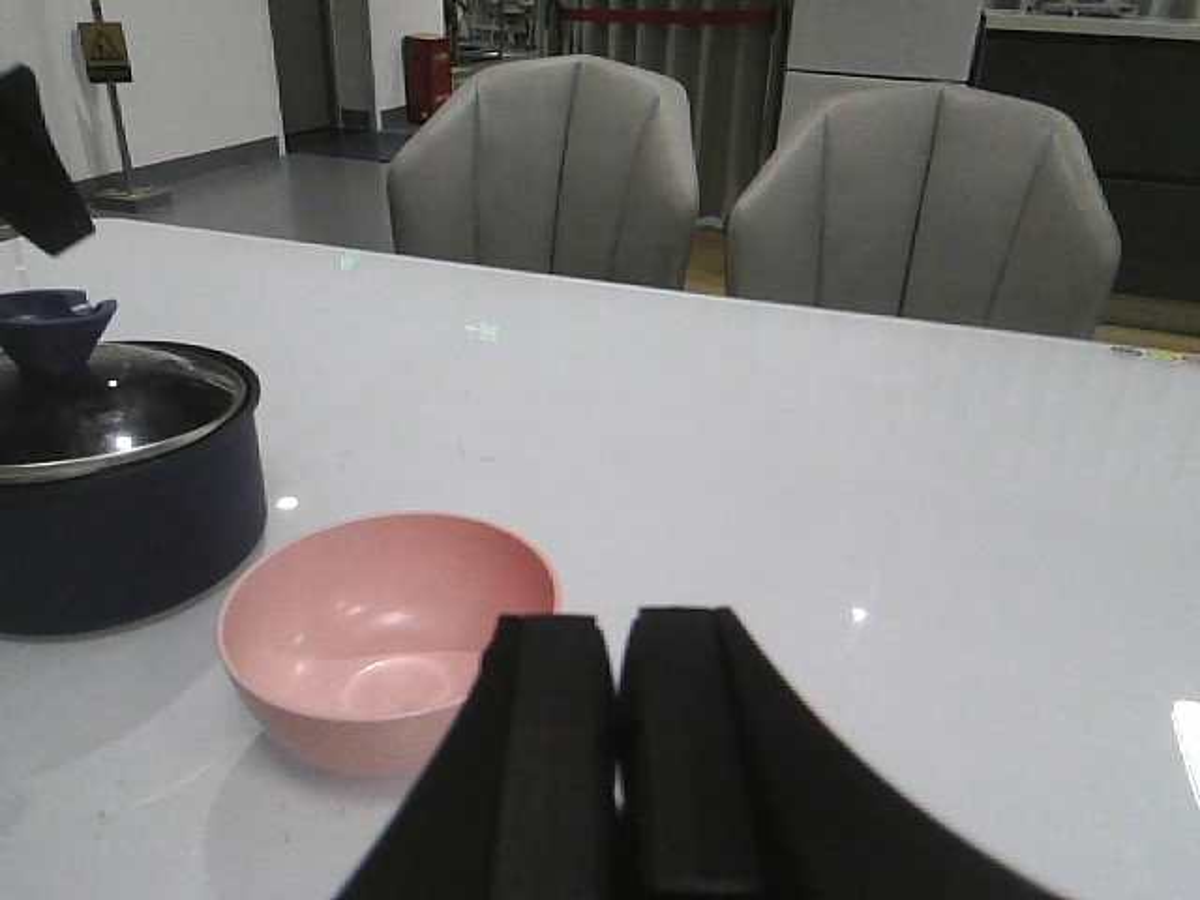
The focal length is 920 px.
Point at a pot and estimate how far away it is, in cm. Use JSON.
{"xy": [132, 469], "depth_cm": 40.4}
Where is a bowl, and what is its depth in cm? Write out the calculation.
Pixel: (357, 632)
Opposite edges: (274, 738), (463, 517)
Span in the image = sqrt((463 - 274)**2 + (738 - 517)**2) = 291 px
Physical span ~ 12.9 cm
Distance from the camera = focal length * physical span / span in the image = 920 * 12.9 / 291 = 40.8 cm
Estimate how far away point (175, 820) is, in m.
0.345
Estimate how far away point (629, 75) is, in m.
1.364
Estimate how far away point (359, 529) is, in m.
0.423
